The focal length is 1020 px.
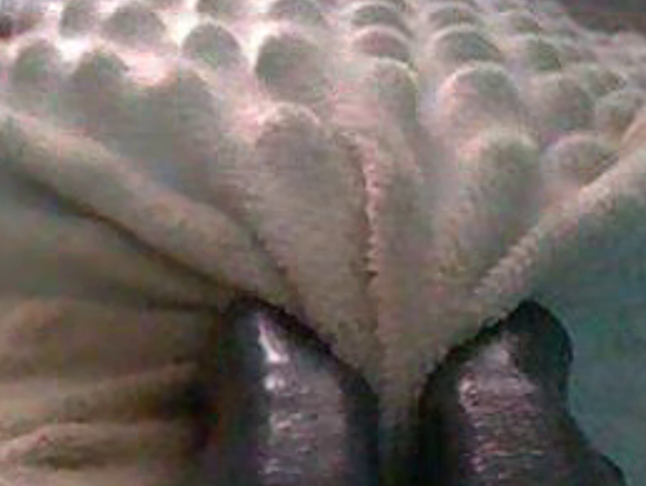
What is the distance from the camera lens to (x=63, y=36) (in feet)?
0.464

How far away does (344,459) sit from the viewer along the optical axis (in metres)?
0.068

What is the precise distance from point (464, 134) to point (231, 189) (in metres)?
0.030

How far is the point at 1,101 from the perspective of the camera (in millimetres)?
120

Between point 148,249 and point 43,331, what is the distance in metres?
0.013

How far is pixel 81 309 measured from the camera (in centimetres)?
10.1

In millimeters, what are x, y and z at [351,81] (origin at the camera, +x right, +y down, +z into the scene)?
(3, -19, 120)

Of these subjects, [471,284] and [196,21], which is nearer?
[471,284]

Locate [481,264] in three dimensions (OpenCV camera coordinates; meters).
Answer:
(0.014, 0.002, 0.092)

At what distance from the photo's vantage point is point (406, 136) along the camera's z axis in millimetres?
109

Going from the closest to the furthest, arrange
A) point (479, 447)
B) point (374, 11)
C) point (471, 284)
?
point (479, 447) → point (471, 284) → point (374, 11)

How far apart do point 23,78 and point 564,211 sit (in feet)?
0.208

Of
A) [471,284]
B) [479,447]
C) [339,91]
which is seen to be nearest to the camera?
[479,447]

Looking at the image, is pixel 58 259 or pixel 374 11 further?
pixel 374 11

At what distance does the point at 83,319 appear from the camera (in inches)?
3.96

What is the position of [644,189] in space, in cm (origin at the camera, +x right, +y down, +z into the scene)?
(3.2, -0.5, 10.1)

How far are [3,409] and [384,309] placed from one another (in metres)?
0.038

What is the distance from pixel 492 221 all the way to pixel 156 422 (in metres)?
0.036

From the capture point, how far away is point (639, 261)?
10.3 centimetres

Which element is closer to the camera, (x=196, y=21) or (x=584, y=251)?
(x=584, y=251)

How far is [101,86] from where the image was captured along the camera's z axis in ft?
0.362

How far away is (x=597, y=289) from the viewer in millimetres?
101

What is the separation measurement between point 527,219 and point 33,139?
0.166ft
